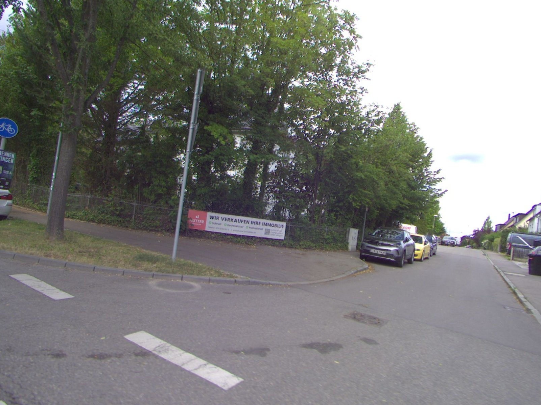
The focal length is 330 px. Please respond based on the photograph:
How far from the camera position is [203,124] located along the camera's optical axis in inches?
492

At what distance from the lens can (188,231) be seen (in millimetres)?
12761

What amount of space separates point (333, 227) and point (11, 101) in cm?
1450

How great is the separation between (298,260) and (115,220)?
720 cm

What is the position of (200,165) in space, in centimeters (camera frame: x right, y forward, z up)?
(-267, 1298, 137)

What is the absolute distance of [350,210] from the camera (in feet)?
54.9

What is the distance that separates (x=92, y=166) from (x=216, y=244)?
315 inches

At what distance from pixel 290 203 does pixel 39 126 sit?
1196 cm

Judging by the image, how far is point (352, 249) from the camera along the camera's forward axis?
54.7 ft

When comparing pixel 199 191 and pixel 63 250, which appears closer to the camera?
pixel 63 250

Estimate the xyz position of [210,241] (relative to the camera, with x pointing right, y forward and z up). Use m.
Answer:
(-2.25, 12.75, -1.42)

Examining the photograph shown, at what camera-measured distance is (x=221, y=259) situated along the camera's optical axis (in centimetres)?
894

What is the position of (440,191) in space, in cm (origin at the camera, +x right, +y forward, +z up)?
(1015, 1958, 62)

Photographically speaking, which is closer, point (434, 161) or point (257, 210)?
point (257, 210)

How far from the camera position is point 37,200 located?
1526cm

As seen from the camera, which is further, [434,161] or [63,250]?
[434,161]

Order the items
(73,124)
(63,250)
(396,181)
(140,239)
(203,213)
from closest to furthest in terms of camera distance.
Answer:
(63,250) → (73,124) → (140,239) → (203,213) → (396,181)

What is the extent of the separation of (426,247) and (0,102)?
20.9 metres

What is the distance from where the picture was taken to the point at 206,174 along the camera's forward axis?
12966 mm

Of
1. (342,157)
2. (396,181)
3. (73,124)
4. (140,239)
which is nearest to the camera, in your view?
(73,124)

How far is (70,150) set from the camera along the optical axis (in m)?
8.03

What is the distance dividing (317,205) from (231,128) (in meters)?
5.58

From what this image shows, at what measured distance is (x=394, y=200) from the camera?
1676 centimetres
